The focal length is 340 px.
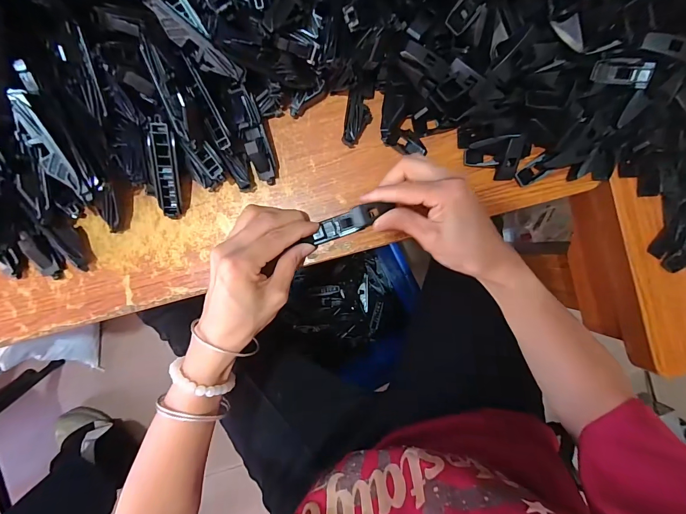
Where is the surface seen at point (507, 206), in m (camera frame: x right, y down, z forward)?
(0.154, -0.047, 0.322)

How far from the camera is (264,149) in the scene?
0.30 m

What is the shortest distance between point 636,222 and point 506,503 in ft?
0.95

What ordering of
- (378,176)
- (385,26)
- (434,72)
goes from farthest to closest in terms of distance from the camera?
(378,176)
(434,72)
(385,26)

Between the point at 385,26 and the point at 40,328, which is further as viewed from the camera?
the point at 40,328

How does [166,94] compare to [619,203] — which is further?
[619,203]

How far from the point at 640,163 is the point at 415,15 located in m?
0.26

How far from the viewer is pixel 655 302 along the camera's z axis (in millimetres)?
338

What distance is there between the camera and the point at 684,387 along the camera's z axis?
1.03 metres

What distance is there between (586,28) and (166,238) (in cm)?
38.5

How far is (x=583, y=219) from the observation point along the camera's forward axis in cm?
39.3

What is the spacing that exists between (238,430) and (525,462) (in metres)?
0.35

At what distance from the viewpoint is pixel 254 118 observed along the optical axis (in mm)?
288

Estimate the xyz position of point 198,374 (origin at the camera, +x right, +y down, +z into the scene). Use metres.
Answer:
(-0.115, 0.093, 0.273)

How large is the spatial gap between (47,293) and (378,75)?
34.9 cm

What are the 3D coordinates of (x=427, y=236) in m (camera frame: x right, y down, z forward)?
(0.067, -0.016, 0.274)

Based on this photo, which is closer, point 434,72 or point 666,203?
point 434,72

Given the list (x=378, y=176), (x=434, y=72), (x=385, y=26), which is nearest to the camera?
(x=385, y=26)

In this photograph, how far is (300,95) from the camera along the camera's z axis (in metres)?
0.30

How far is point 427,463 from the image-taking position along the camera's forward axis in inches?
11.40

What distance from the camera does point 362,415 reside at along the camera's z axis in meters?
0.49

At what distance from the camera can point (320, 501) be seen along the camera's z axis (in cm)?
29.6

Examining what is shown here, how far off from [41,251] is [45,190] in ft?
0.18
